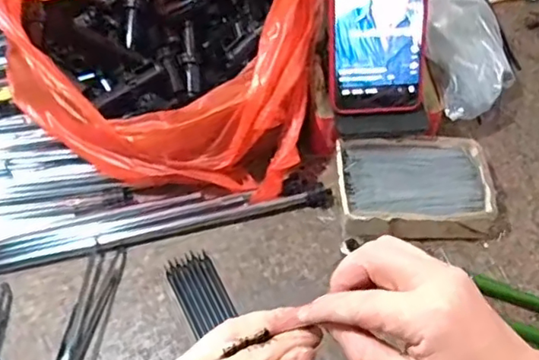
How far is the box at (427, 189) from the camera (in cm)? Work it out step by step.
Edges: (339, 191), (495, 187)
Real size ≈ 13.3 cm
Apparent size = √((495 - 339)² + (191 - 187)²) = 156 px
Focal length ≈ 570 px
Depth = focal length × real size / apparent size = 570 × 13.3 / 156 = 48.6 cm
